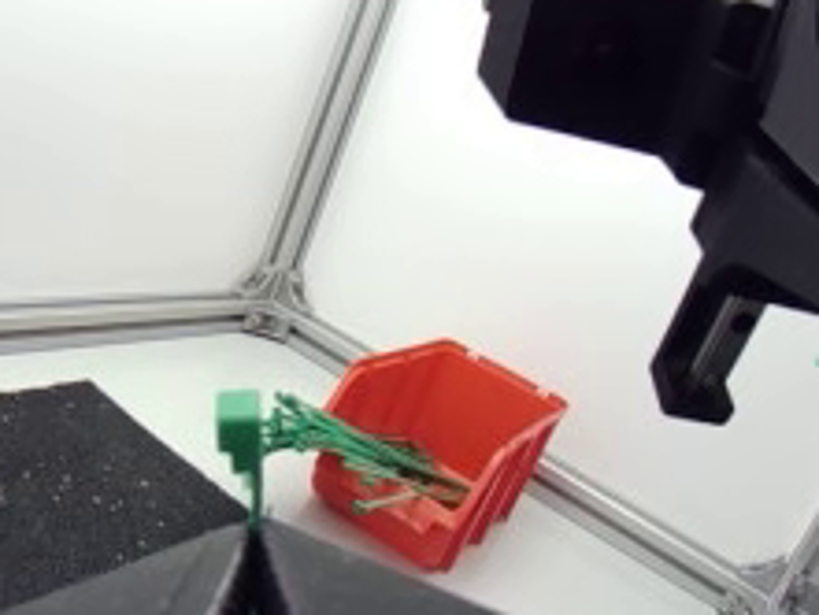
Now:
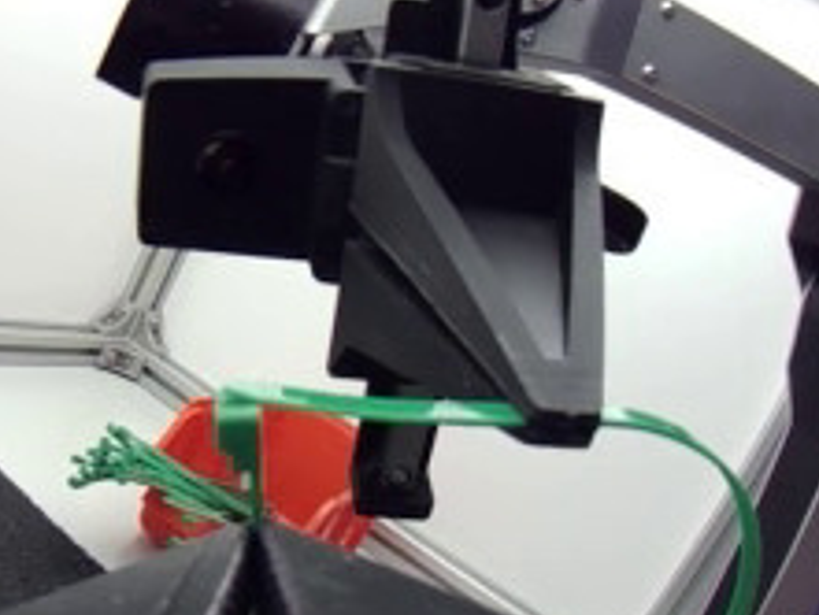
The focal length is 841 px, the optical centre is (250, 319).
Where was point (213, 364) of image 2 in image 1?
[357, 318]
